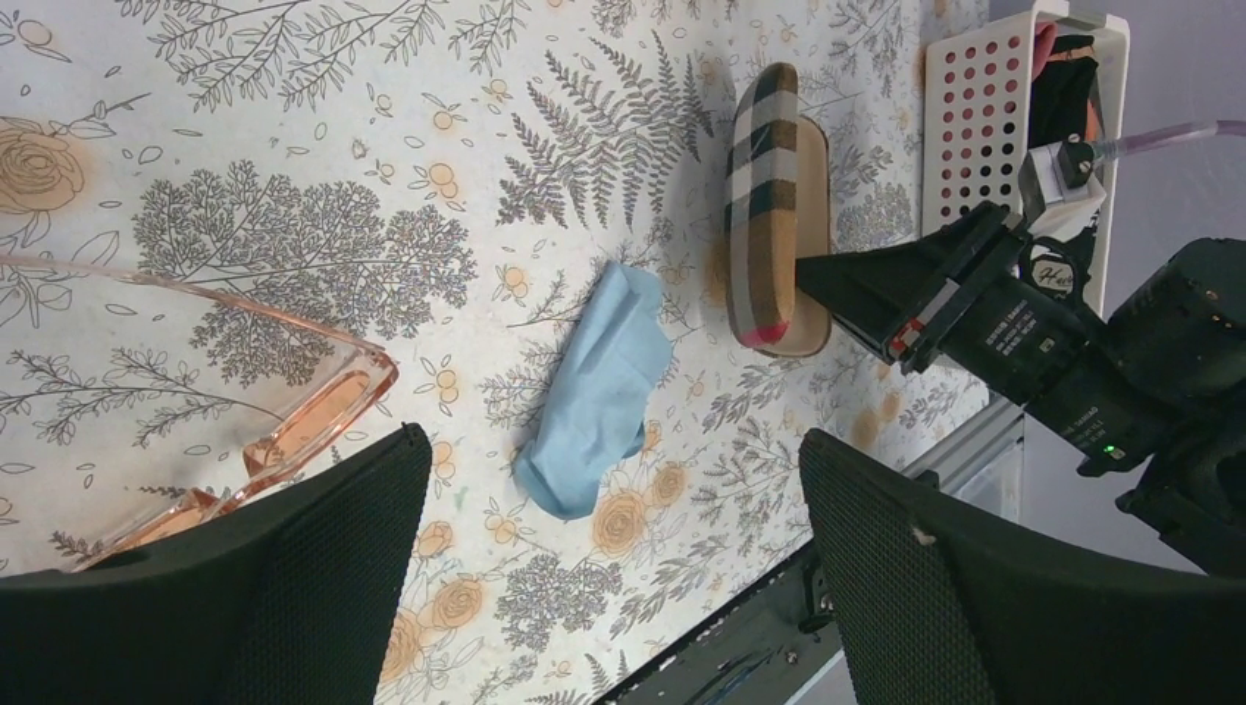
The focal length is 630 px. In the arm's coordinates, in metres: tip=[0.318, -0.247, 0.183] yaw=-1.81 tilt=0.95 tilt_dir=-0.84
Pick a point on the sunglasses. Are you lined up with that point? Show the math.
Sunglasses: at (316, 404)
Spot straight below the gripper: (382, 359)
Error right in the image: about -0.029 m
Error up in the image: about -0.017 m
Image right, in the arm's axes = (cos(yaw), sin(yaw)) = (cos(-1.81), sin(-1.81)) = (-0.237, -0.972)
Image up, in the arm's axes = (-sin(yaw), cos(yaw)) = (0.972, -0.237)
Move = error right * image right + error up * image up = -0.029 * (-0.237, -0.972) + (-0.017) * (0.972, -0.237) = (-0.010, 0.032) m
Target = tip + move = (0.318, -0.247) + (-0.010, 0.032) = (0.308, -0.215) m
Distance to move = sqrt((-0.010)^2 + 0.032^2) = 0.034 m
Lined up (within 0.02 m)? 0.034 >= 0.02, so no
